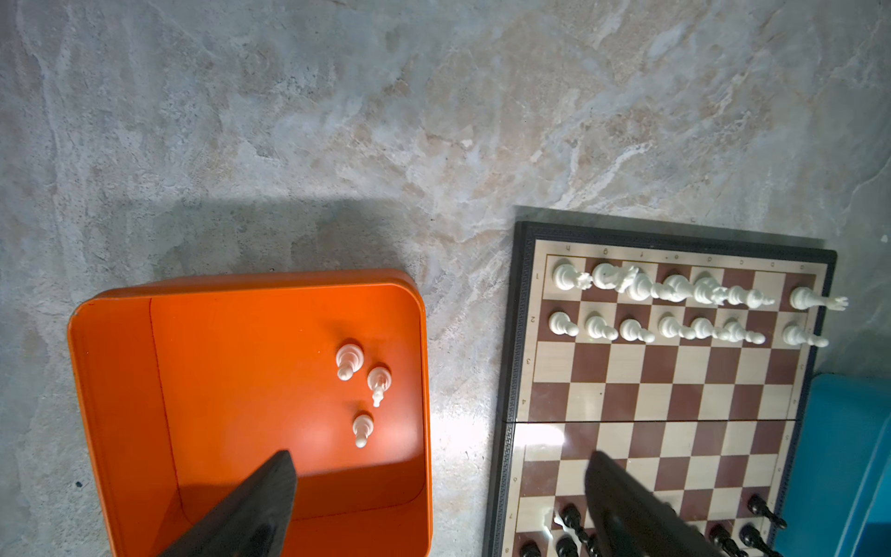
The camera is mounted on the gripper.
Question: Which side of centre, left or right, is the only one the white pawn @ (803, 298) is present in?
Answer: Right.

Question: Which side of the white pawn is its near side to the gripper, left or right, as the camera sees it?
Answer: Left.

